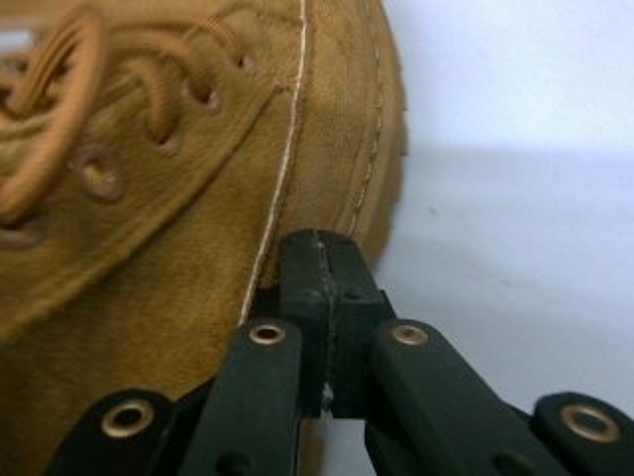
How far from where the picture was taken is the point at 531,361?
0.456ft

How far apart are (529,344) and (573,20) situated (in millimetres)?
121

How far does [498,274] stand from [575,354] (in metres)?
0.03

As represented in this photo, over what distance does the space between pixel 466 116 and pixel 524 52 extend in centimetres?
3.3

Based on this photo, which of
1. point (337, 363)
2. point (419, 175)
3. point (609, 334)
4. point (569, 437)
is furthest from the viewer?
point (419, 175)

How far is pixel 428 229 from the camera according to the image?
0.16m

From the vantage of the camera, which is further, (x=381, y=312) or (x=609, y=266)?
(x=609, y=266)

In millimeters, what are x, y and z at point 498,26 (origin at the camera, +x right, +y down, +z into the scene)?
(71, -83, 176)

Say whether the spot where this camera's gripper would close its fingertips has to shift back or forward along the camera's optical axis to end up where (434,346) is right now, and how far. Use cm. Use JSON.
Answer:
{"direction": "back", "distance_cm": 4.1}

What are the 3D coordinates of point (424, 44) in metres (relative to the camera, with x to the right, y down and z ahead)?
(0.044, -0.080, 0.182)

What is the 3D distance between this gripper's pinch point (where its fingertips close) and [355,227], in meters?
0.04

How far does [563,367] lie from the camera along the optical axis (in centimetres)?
13.7

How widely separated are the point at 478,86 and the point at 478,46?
0.060ft

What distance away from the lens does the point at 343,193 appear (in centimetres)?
15.2

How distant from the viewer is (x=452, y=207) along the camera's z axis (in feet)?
0.52

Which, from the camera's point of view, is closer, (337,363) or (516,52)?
(337,363)

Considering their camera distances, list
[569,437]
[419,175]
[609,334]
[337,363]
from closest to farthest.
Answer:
[569,437], [337,363], [609,334], [419,175]

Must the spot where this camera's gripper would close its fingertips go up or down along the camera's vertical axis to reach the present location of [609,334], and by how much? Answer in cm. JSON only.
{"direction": "down", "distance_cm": 2.2}

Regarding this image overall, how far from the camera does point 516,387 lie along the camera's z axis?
13.8cm

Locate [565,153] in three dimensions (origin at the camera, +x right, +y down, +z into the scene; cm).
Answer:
(8.5, -2.9, 15.5)

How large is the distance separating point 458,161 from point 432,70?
0.04m

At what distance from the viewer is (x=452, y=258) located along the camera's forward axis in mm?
154

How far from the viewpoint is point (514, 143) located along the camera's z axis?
6.33 inches

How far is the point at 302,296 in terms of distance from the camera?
0.270 feet

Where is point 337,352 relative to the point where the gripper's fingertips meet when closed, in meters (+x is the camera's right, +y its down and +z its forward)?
(0.006, 0.015, -0.032)

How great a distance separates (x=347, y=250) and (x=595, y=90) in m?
0.12

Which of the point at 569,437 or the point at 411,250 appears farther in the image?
the point at 411,250
